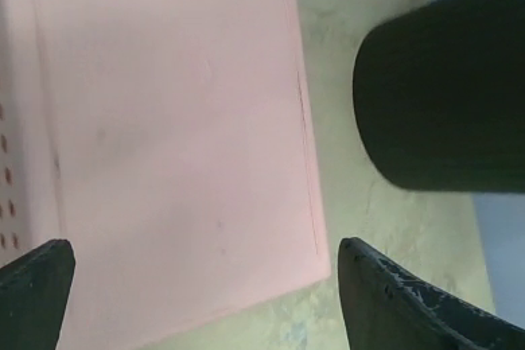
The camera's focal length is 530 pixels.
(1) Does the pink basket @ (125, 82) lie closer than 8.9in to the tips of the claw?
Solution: Yes.
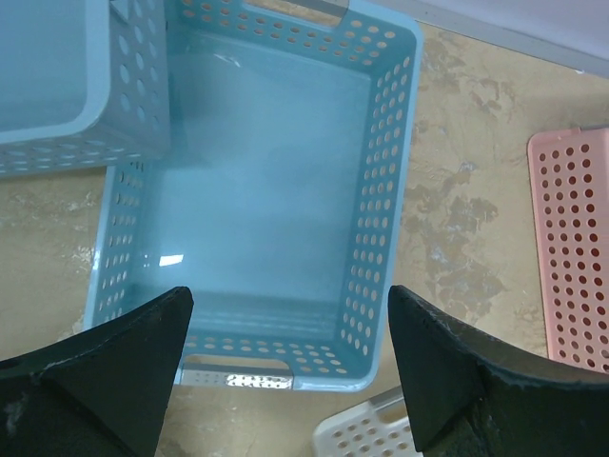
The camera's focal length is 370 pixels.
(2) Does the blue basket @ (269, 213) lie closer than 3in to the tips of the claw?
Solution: No.
